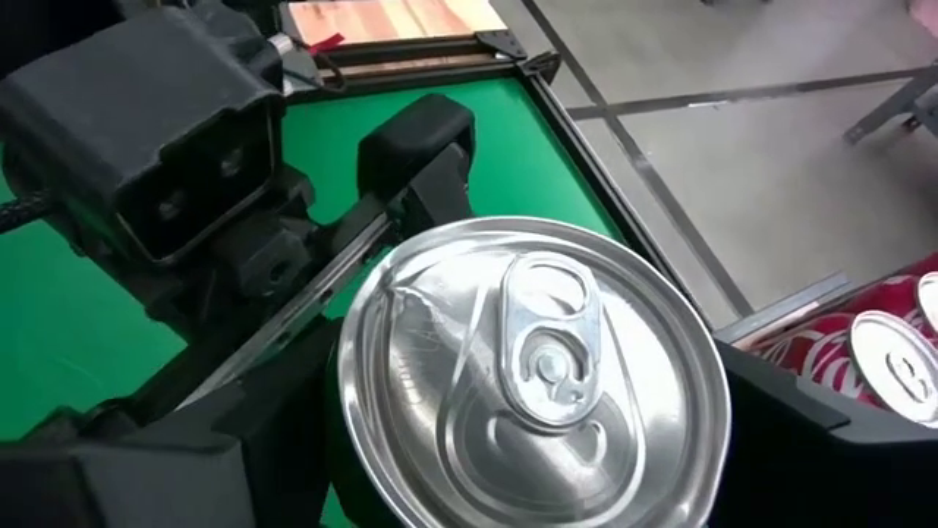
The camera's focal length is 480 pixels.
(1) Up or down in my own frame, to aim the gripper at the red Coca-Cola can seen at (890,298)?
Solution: To aim directly at the red Coca-Cola can seen at (890,298), the end effector must shift, in its own frame, down.
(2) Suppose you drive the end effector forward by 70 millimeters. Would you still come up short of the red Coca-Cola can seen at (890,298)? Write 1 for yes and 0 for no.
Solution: 1
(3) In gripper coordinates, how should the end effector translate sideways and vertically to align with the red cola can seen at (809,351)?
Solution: The sideways and vertical offset from the gripper's axis to the red cola can seen at (809,351) is 6.0 inches to the right and 2.5 inches down.
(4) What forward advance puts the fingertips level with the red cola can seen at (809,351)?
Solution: The fingertips would come level with the red cola can seen at (809,351) after a forward move of 3.9 inches.
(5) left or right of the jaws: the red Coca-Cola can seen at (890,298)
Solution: Horizontally, the red Coca-Cola can seen at (890,298) is offset from the gripper to the right.
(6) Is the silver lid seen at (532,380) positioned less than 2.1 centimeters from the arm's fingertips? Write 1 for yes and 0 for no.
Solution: 0
